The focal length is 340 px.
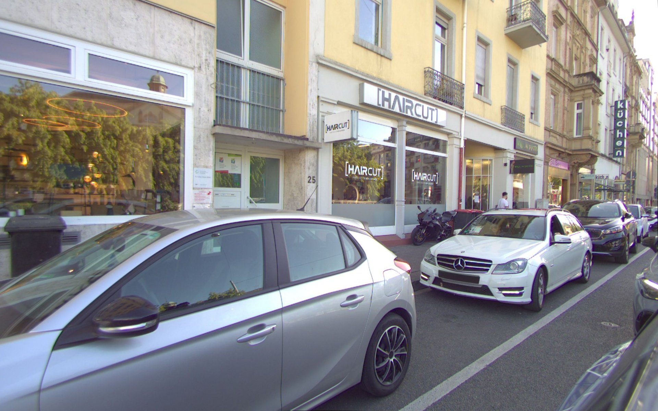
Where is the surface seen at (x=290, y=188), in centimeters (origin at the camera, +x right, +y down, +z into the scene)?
(-81, -31, 816)

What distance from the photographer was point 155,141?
8.07m

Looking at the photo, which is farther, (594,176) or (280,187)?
(594,176)

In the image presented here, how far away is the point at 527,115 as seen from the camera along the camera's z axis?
53.6ft

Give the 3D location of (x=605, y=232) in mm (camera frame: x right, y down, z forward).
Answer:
(7241, 755, 8789)

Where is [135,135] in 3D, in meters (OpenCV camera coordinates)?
(-5.38, -1.80, 9.66)

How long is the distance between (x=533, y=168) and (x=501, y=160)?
132 cm

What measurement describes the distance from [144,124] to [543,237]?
30.4 feet

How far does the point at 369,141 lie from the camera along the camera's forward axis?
9.32 m

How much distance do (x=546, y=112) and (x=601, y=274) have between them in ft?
45.0

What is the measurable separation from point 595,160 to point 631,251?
16699 millimetres

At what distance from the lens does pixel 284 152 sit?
8337mm

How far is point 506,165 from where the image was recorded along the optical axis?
49.9 ft

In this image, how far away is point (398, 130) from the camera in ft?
33.3

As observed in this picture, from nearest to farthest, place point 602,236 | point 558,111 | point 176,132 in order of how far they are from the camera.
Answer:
point 176,132, point 602,236, point 558,111

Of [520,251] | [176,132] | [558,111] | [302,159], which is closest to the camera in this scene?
[520,251]

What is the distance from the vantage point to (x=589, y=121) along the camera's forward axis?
20572 millimetres

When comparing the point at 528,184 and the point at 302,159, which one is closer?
the point at 302,159

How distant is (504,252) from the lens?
193 inches

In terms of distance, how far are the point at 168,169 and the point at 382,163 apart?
5933mm

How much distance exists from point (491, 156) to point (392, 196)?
300 inches

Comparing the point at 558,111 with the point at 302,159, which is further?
the point at 558,111

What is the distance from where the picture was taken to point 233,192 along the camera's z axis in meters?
7.44
